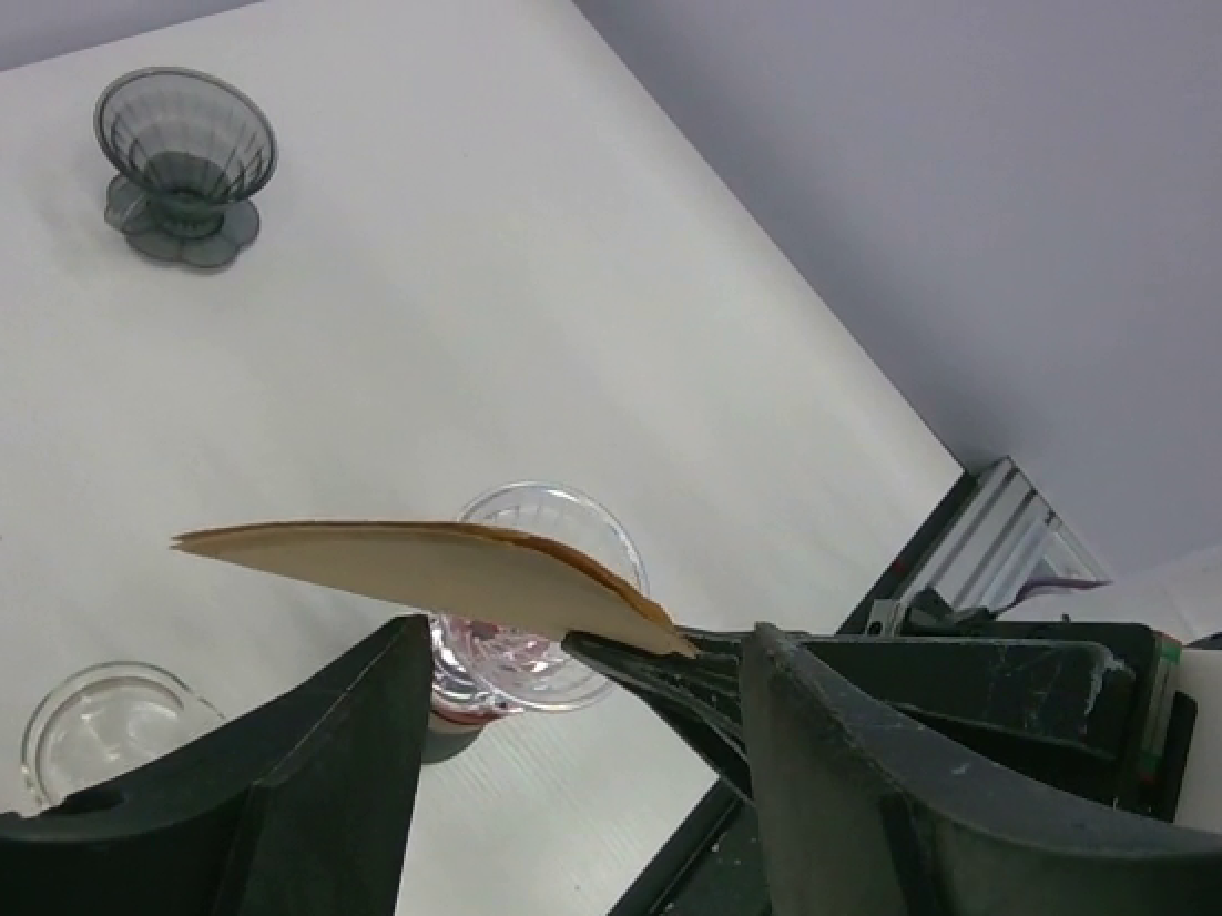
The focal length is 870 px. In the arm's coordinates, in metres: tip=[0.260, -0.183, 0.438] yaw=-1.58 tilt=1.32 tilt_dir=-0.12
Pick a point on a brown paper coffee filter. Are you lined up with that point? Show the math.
Brown paper coffee filter: pixel (571, 599)
Going straight down, the gripper lands at: (297, 844)
Error right in the image ~ 0.013 m
Error up in the image ~ 0.022 m
Image right, in the arm's axes = (cos(yaw), sin(yaw)) = (cos(-1.58), sin(-1.58)) = (-0.009, -1.000)
Image up, in the arm's axes = (-sin(yaw), cos(yaw)) = (1.000, -0.009)
Move = error right * image right + error up * image up = 0.013 * (-0.009, -1.000) + 0.022 * (1.000, -0.009) = (0.022, -0.013) m
Target = tip + move = (0.260, -0.183) + (0.022, -0.013) = (0.282, -0.196) m
Length of the move = sqrt(0.022**2 + (-0.013)**2) = 0.026 m
Lined up (within 0.02 m)? 0.026 >= 0.02, so no
